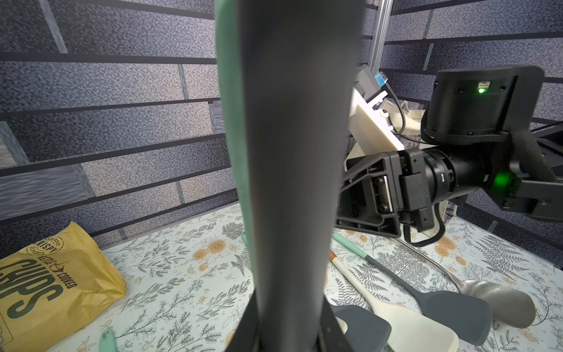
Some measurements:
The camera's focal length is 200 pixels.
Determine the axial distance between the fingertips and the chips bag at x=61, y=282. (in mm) 153 mm
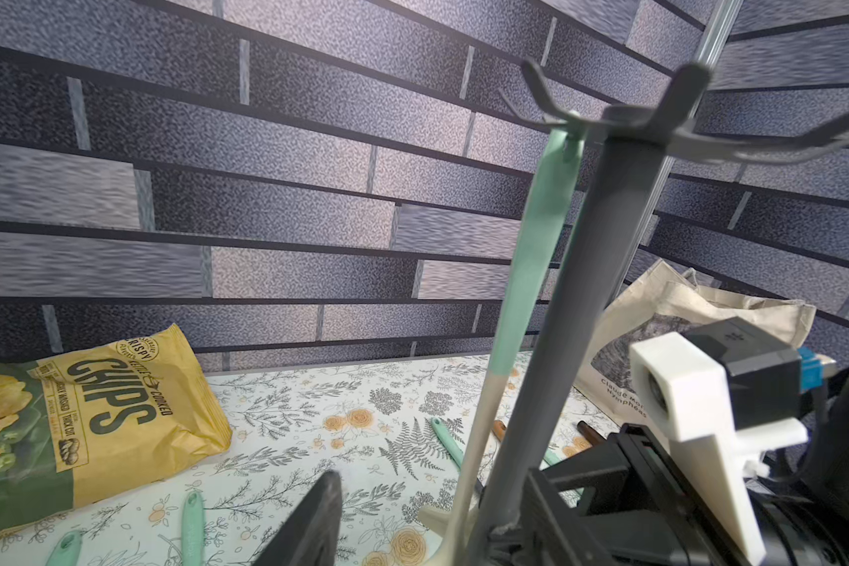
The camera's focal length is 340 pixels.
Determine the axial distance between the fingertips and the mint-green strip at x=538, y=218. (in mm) 79 mm
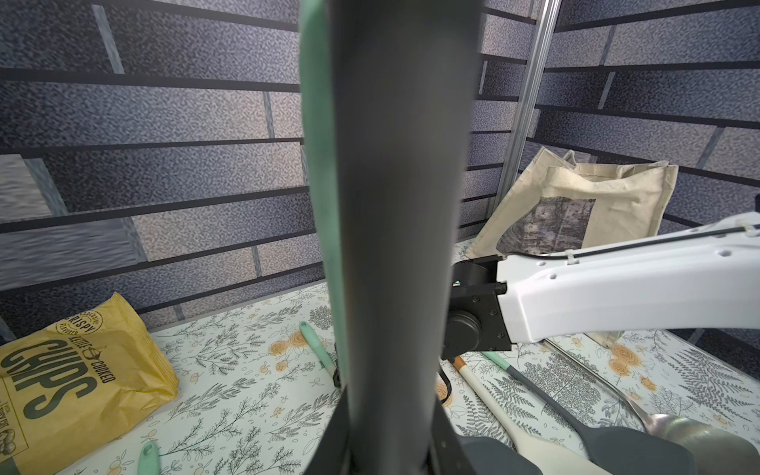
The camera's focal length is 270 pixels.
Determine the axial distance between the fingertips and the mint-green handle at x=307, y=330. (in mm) 299 mm
